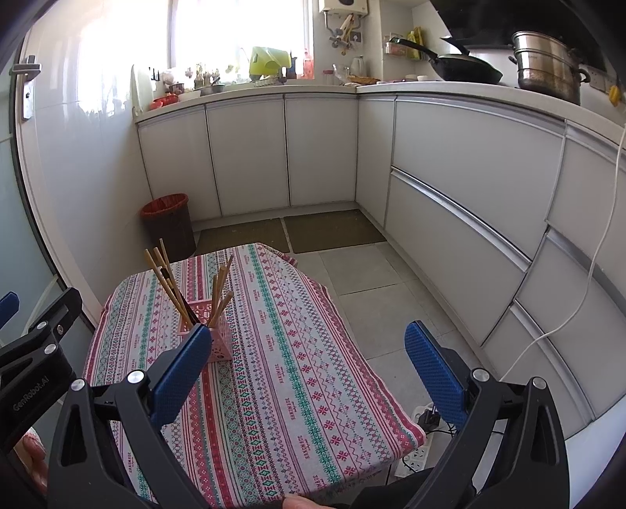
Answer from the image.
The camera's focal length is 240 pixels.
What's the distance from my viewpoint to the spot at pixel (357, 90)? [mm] Seen from the camera, the spot at pixel (357, 90) lies at a depth of 1027 millimeters.
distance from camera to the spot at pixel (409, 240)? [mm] The camera sees the spot at pixel (409, 240) at a depth of 935 millimeters.
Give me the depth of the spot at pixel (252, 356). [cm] From the viewpoint of this photo, the spot at pixel (252, 356) is 42.1 centimeters away.
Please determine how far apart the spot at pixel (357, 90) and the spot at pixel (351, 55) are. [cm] The spot at pixel (357, 90) and the spot at pixel (351, 55) sit about 68.0 centimeters from each other.
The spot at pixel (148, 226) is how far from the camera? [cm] From the viewpoint of this photo, the spot at pixel (148, 226) is 99.2 centimeters away.
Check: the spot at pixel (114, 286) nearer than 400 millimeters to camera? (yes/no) No.
